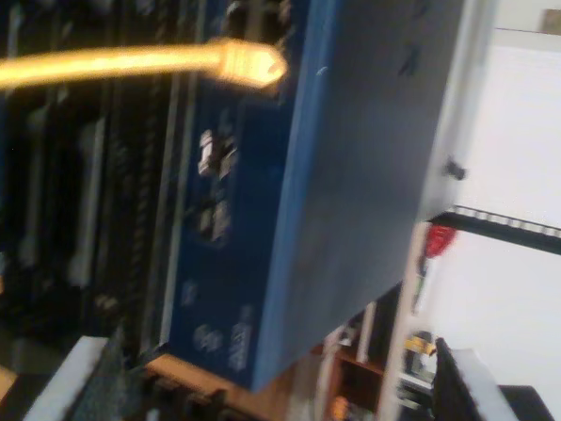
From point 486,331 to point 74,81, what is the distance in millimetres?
3017

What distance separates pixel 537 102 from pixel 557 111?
10.2cm

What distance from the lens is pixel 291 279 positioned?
229mm

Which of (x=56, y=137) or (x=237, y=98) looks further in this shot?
(x=56, y=137)

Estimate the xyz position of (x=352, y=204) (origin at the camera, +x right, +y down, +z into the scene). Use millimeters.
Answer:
(34, -3, 274)

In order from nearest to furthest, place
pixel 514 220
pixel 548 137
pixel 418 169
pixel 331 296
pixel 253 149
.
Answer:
pixel 253 149
pixel 331 296
pixel 418 169
pixel 514 220
pixel 548 137

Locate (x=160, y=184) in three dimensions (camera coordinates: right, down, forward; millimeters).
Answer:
(-46, -10, 222)

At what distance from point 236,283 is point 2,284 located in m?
0.12

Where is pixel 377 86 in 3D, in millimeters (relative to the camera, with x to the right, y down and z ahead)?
(45, -57, 265)

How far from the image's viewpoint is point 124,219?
229 millimetres

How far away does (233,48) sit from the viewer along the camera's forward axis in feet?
0.64

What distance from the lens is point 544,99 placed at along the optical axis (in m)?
2.79

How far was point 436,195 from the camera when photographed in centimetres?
68.5

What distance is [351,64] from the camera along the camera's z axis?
0.761ft

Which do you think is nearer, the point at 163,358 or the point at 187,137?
the point at 187,137

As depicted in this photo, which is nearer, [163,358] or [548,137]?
[163,358]

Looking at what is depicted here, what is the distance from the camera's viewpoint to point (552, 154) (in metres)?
2.76

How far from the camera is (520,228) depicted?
835 millimetres

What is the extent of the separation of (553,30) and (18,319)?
9.906ft

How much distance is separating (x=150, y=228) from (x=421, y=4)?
0.18 metres

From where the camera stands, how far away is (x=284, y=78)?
20.2 centimetres

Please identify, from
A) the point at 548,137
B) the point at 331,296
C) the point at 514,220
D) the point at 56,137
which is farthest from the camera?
the point at 548,137

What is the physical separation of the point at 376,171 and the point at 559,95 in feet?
9.30
